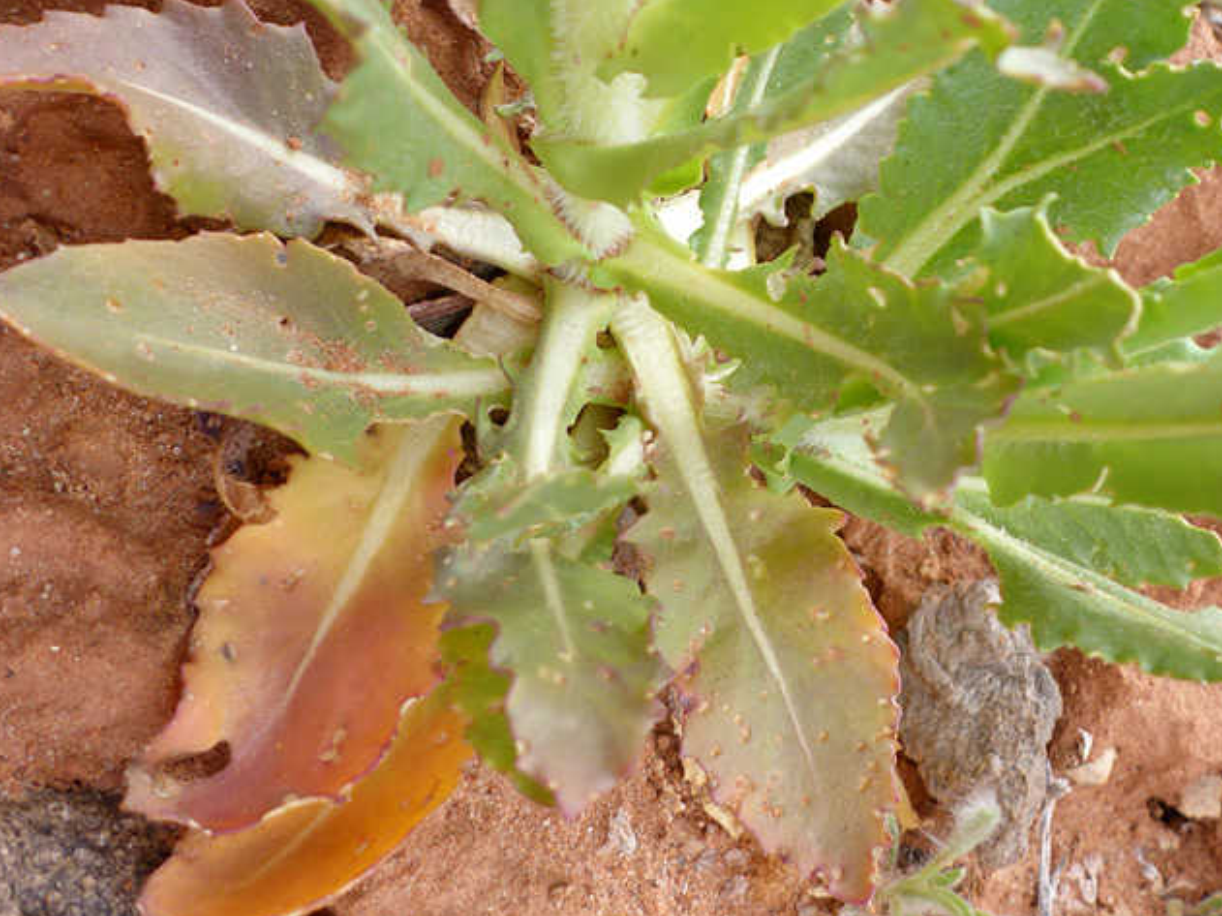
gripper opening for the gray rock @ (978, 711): 2 cm.
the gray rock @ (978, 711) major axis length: 4 cm.
